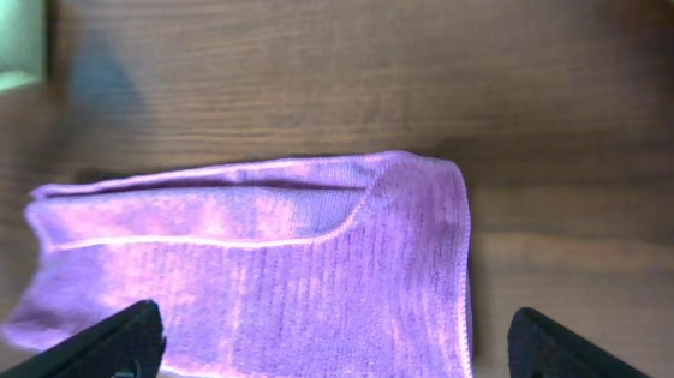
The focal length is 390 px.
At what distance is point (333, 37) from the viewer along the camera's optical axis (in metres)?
0.271

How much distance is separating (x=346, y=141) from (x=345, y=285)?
0.090 meters

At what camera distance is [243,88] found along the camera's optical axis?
281mm

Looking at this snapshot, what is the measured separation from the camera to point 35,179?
0.317 meters

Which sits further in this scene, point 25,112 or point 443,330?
point 25,112

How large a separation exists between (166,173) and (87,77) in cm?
13.8

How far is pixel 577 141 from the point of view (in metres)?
0.214

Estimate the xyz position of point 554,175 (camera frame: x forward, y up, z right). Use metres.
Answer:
(0.213, 0.007, 0.119)

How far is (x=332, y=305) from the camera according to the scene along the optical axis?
22.2 cm

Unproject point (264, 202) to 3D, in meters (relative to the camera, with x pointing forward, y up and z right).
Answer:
(0.240, -0.008, -0.044)

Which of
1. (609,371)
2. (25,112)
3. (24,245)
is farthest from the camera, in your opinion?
(25,112)

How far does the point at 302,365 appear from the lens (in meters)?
0.217

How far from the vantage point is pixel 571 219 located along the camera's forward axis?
0.675 ft

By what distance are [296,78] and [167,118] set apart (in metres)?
0.105

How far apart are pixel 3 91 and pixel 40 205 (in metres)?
0.157

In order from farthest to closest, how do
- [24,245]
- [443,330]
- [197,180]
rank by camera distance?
[24,245] > [197,180] > [443,330]

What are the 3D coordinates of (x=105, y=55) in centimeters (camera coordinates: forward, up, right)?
(32.8, 11.3, -19.7)

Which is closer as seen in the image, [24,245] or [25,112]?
[24,245]

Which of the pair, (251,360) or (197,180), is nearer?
(251,360)

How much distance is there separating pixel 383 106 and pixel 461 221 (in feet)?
0.289

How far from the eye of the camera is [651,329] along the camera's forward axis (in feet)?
0.610

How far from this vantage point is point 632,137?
207 millimetres

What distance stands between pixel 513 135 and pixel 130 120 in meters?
0.276
